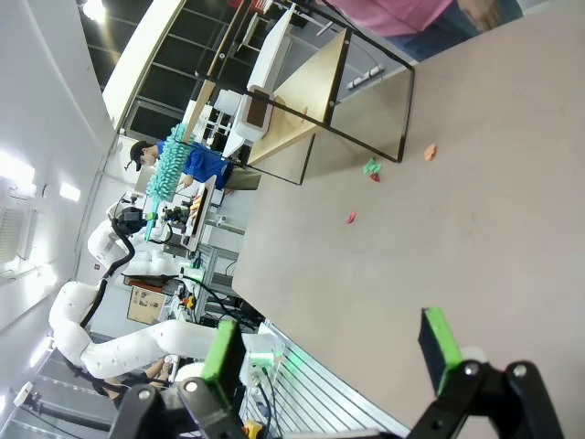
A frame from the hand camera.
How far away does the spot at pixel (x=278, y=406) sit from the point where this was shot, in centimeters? I'd say 87.2 centimeters.
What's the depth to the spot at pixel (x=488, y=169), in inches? It's 14.3 inches away.
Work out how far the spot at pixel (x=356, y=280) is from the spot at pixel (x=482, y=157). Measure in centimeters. Straight line: 29.4 centimeters.
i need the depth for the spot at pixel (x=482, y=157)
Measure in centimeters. Approximately 37.5 centimeters.
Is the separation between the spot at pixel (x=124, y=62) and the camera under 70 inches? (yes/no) no
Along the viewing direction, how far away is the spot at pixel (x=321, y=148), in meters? It's about 0.835 meters away.
